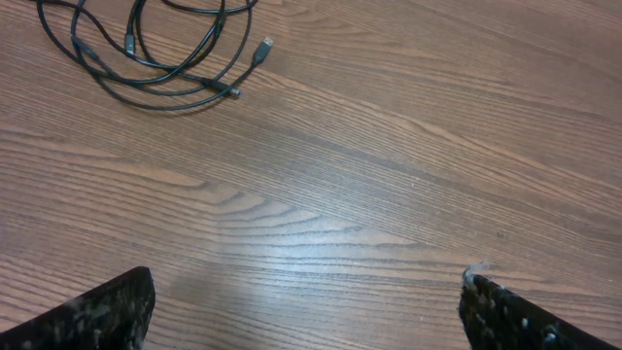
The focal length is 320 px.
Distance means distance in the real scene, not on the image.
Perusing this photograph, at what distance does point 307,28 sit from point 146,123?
24.9 centimetres

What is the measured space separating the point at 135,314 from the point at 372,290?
0.980ft

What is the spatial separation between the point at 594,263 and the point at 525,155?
165mm

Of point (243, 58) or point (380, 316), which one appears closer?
point (380, 316)

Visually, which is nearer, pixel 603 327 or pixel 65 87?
pixel 65 87

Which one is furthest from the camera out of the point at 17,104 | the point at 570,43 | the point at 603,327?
the point at 570,43

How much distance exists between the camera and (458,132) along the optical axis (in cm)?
43.6

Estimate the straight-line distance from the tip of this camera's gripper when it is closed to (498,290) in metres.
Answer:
0.051

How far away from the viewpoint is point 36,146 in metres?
0.323

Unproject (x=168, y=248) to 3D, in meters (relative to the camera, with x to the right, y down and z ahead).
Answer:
(-0.145, 0.074, 0.319)

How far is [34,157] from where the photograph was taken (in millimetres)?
319

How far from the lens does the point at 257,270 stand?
32.8 cm

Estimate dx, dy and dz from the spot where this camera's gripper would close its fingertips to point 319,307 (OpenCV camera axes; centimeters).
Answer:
(0.9, 10.4, 23.4)

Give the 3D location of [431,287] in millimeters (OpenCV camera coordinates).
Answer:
(138, 128, 360)

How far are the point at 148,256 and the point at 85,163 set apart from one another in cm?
12.0

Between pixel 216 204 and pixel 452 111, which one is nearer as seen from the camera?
pixel 216 204

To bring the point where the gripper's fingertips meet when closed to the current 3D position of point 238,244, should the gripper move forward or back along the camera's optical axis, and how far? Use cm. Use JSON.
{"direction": "forward", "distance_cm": 23.8}

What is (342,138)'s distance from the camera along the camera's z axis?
396 millimetres

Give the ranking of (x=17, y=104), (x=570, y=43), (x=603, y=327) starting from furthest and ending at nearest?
(x=570, y=43) → (x=603, y=327) → (x=17, y=104)

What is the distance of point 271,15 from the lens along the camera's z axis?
436 millimetres

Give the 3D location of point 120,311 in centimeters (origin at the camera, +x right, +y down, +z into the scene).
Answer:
(-4.8, 3.4, 7.7)

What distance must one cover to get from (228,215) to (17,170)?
21.2 centimetres

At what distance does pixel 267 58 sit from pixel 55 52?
242 mm

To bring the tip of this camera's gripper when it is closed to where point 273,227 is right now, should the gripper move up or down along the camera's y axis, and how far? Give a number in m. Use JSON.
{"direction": "down", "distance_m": 0.023}

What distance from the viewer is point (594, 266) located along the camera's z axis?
1.352 feet

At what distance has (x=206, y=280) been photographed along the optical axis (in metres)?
0.316

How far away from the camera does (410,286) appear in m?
0.355
